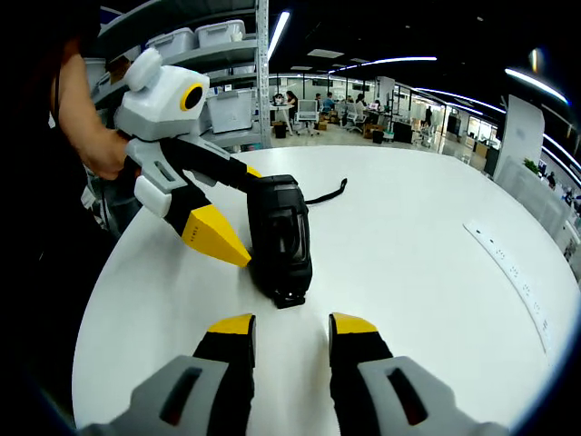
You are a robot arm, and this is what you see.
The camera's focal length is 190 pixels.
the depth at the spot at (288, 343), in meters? 0.125 m, roughly.
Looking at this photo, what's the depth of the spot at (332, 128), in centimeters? I'd say 469.8 cm.
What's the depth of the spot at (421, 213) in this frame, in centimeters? It's 26.2 cm away.
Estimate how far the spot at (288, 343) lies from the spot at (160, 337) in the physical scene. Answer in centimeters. Around 11.4 cm, point to point.
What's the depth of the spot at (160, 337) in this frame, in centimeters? I'd say 11.6 cm.
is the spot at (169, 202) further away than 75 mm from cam yes
